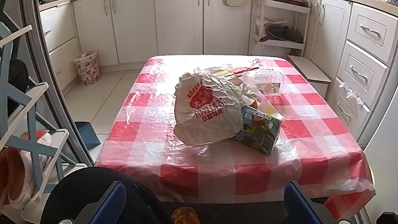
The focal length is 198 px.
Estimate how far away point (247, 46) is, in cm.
147.2
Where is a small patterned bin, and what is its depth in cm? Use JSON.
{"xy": [87, 67], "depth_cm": 136.3}
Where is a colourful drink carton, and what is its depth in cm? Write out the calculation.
Position in the image: (258, 130)
Endpoints: (242, 123), (277, 139)
Size in pixels = √((277 − 242)² + (139 − 123)²) = 38 px
Physical size ≈ 6.0 cm
Distance = focal length × physical size ÷ size in pixels = 198 × 6.0 ÷ 38 = 31.3 cm
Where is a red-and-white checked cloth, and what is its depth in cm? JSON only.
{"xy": [306, 162], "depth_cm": 29.0}
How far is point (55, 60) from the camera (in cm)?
112.7
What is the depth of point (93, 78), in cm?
145.6
